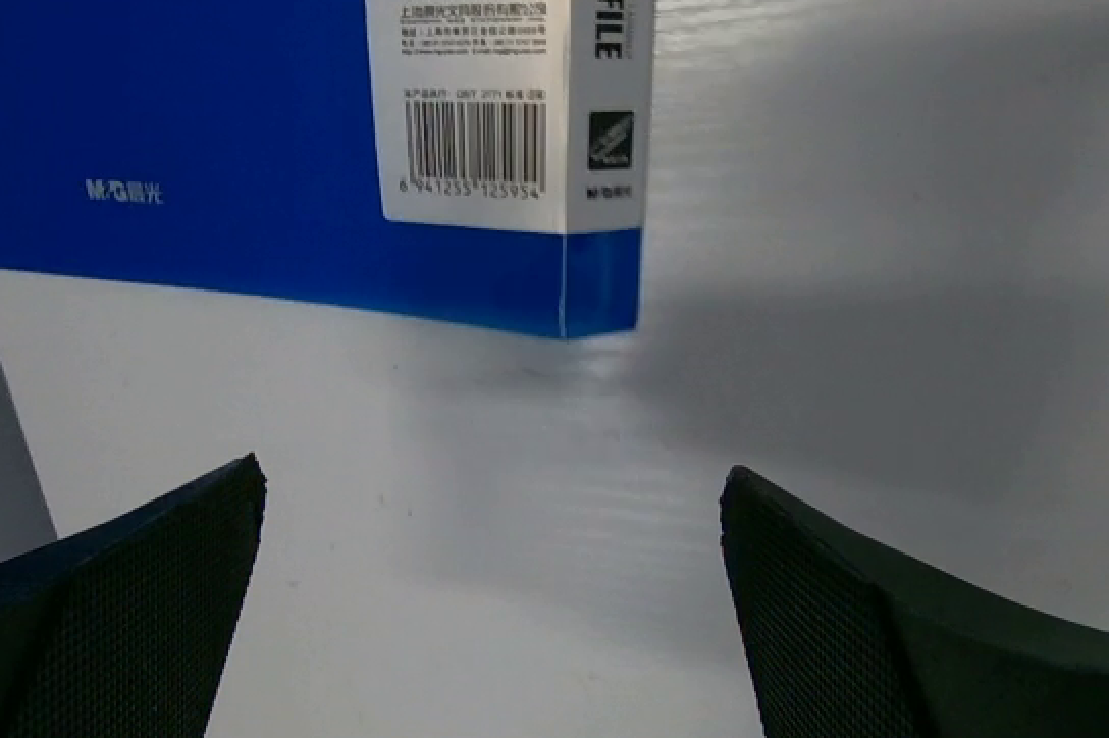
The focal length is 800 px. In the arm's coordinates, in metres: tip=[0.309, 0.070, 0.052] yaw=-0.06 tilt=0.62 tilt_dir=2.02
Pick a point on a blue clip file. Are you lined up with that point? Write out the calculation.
Blue clip file: pixel (137, 72)
Where the gripper would land if lowered vertically: (555, 399)
Gap right in the image ≈ -0.100 m
Gap up in the image ≈ 0.072 m
Image right, in the arm's axes = (cos(yaw), sin(yaw)) = (cos(-0.06), sin(-0.06)) = (0.998, -0.060)
Image up, in the arm's axes = (-sin(yaw), cos(yaw)) = (0.060, 0.998)
Move = gap right * image right + gap up * image up = -0.100 * (0.998, -0.060) + 0.072 * (0.060, 0.998) = (-0.095, 0.078) m
Target = tip + move = (0.309, 0.070) + (-0.095, 0.078) = (0.214, 0.148) m
Length of the move = sqrt((-0.095)^2 + 0.078^2) = 0.123 m
Lined up (within 0.02 m)? 0.123 >= 0.02, so no
